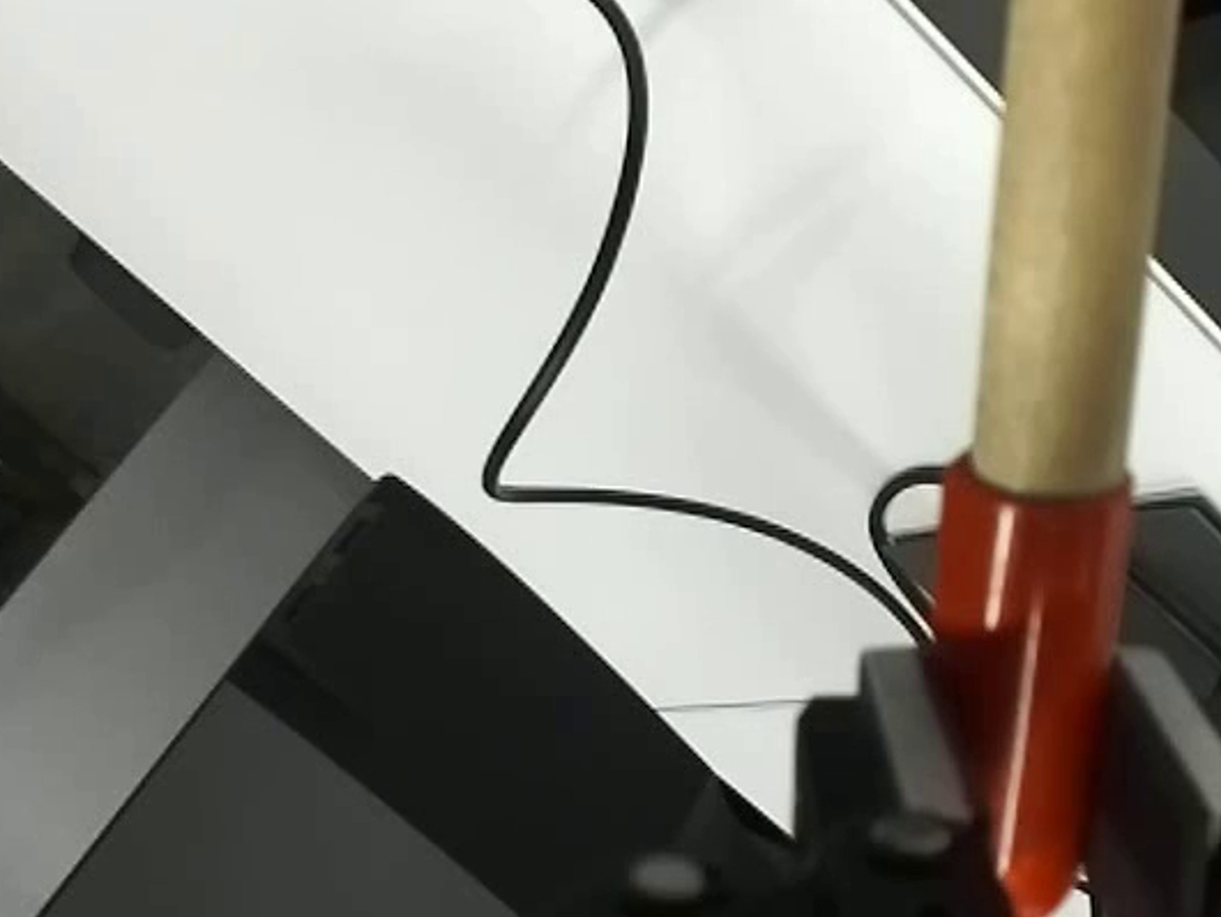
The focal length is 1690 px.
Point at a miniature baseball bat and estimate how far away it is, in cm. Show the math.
Position in the image: (1083, 130)
Edge pixels: (983, 316), (1139, 335)
Apparent size = √((1139 − 983)² + (335 − 316)²) = 157 px
Actual size ≈ 1.4 cm
Distance from the camera = focal length × actual size ÷ apparent size = 1690 × 1.4 ÷ 157 = 15.1 cm
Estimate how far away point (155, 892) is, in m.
0.450
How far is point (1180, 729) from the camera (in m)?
0.152
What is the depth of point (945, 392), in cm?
59.5
